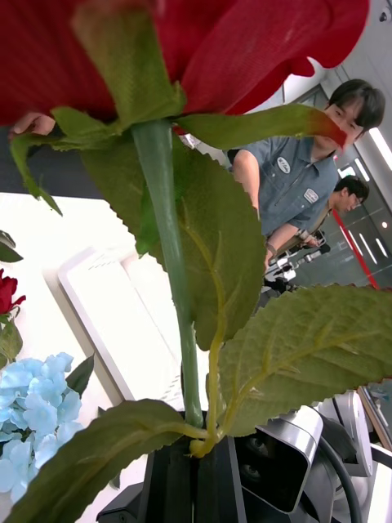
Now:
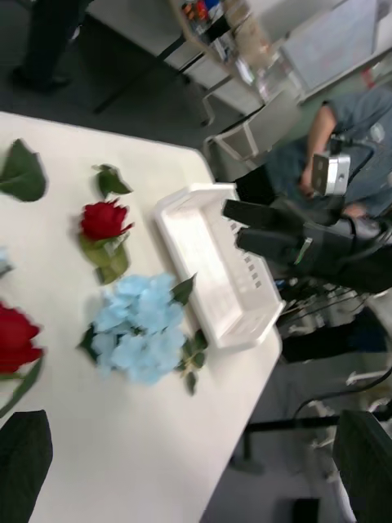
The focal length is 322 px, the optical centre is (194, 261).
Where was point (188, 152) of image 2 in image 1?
[104, 204]
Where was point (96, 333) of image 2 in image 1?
out of view
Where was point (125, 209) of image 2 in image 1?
[14, 280]
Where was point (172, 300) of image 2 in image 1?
[68, 388]
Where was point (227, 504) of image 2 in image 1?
out of view
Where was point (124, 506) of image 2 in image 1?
out of view
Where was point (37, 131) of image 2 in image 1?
out of view
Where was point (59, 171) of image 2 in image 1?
out of view
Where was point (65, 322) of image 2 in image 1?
out of view
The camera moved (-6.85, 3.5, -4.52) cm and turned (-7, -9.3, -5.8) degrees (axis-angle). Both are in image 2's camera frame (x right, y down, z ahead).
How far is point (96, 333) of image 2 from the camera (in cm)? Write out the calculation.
Match in image 1: out of view, so can't triangulate
Depth by eye ≈ 48.3 cm
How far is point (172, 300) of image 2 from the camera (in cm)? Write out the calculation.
Match in image 1: (68, 388)
Lens distortion: small
Corrected for the turn = (68, 388) rotated by (7, 9.3, 5.8) degrees = (119, 330)
Disparity in x = 119 - 172 = -53 px
Pixels from centre = 119 - 194 = -75 px
Depth = (focal length · move right - pixels from centre · move ahead) / disparity = (322 · (-6.85) - (-75) · (-4.52)) / (-53) = (-2205.7 - 339) / (-53) = -2544.7 / (-53) = 48.0 cm
